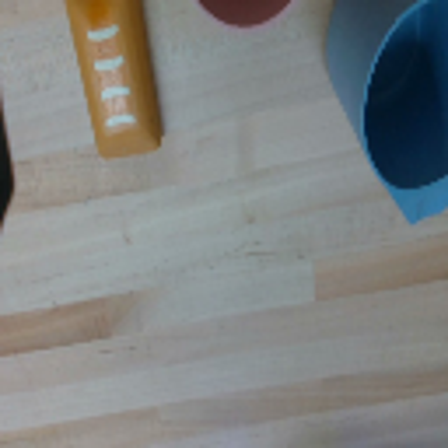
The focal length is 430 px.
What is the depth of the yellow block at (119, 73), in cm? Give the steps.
Real span ≈ 4.7 cm
Edges: (84, 81), (153, 67)
Span in the image = √((153 - 84)² + (81 - 67)²) = 70 px
Depth = focal length · real span / span in the image = 430 · 4.7 / 70 = 28.9 cm
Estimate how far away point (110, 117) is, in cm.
30.5
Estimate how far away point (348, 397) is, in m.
0.434
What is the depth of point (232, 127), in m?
0.334
